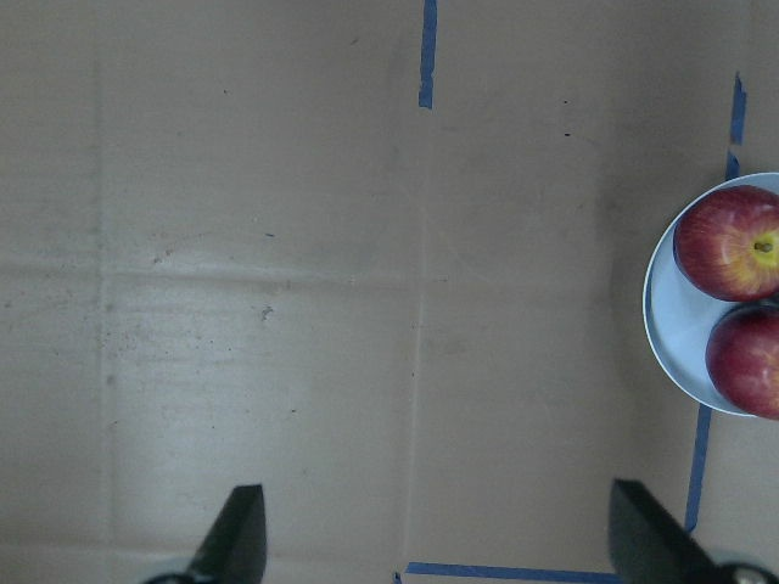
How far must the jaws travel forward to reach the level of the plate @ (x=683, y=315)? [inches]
approx. 10.9 in
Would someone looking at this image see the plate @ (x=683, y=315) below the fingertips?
no
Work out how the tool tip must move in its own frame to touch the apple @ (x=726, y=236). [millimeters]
right: 202 mm, up: 73 mm, forward: 214 mm
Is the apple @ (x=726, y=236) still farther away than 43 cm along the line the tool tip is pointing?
no
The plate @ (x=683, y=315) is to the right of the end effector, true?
yes
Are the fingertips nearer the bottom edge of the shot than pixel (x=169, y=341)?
yes
